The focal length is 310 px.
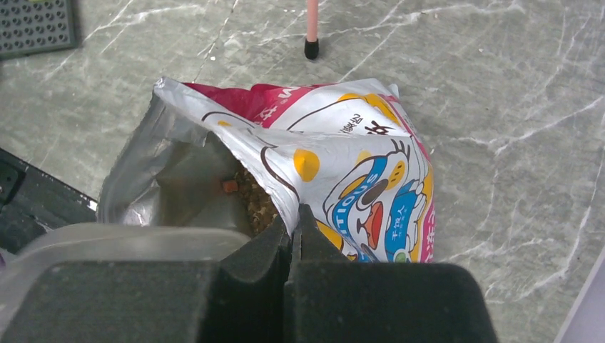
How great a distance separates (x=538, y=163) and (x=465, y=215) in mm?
120

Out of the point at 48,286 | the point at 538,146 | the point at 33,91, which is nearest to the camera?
the point at 48,286

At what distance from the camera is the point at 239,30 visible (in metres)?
0.432

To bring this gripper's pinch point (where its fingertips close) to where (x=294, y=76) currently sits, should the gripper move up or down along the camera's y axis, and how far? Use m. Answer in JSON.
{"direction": "up", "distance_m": 0.147}

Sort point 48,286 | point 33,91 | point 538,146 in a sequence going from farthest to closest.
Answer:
point 33,91
point 538,146
point 48,286

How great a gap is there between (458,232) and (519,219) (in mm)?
84

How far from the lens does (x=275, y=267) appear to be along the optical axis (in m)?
0.075

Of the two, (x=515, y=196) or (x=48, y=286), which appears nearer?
(x=48, y=286)

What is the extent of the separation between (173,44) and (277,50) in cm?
14.9

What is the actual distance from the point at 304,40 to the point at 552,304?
48.9 centimetres

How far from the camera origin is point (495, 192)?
416 millimetres

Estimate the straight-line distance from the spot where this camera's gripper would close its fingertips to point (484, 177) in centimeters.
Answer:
36.2

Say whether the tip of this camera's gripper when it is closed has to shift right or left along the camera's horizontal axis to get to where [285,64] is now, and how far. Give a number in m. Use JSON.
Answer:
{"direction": "left", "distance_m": 0.025}

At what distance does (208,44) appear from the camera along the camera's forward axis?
434 millimetres

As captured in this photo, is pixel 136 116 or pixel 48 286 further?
pixel 136 116

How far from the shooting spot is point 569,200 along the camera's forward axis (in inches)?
16.21

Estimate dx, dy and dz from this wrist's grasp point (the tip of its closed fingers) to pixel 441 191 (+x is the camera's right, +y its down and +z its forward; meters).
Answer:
(0.187, 0.010, 0.269)

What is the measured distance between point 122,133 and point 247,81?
19.3 cm

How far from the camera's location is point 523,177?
414mm

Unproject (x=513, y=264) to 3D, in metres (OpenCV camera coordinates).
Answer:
(0.277, 0.126, 0.413)

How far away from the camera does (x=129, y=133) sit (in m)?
0.438

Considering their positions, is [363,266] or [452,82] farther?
[452,82]

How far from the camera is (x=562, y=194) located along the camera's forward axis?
41.2 cm

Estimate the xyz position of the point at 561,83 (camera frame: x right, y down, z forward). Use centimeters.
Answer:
(34.4, -11.6, 41.4)

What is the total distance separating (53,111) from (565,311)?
0.762 meters

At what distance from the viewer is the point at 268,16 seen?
1.414 ft

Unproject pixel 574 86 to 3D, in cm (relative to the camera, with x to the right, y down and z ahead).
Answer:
(36.0, -11.2, 41.4)
